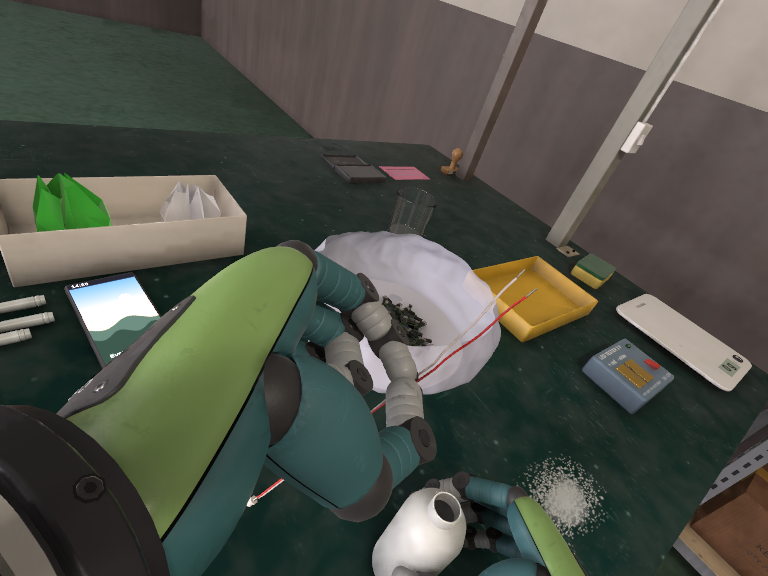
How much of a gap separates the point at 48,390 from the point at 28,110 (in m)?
2.894

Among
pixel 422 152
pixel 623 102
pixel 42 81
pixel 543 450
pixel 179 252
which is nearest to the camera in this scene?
pixel 543 450

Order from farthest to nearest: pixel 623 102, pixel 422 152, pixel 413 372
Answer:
pixel 623 102 > pixel 422 152 > pixel 413 372

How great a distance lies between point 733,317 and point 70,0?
6.211 metres

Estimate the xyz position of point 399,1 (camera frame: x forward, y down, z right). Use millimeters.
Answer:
(2324, -1660, 90)

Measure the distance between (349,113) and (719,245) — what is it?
2345 millimetres

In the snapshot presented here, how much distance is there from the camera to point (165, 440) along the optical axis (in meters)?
0.070

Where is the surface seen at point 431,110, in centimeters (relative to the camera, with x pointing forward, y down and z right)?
(227.3, -100.6, 26.9)

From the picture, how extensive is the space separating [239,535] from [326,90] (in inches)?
127.94

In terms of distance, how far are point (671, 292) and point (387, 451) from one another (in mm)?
1737

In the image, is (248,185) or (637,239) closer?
(248,185)

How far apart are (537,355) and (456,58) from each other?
1948 millimetres

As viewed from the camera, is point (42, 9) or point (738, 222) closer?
point (738, 222)

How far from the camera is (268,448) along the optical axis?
0.095 meters

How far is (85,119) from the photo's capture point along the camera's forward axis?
2.470 metres

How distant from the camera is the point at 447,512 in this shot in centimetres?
32.3

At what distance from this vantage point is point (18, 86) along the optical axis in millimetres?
2572

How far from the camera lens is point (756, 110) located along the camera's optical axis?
1236 mm

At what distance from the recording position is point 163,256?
1.791ft

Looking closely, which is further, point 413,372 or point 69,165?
point 69,165

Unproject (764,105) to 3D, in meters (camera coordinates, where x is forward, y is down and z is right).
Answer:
(1.221, -0.556, 1.159)

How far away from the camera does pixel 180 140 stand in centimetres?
87.8

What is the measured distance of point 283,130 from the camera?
327.3 centimetres
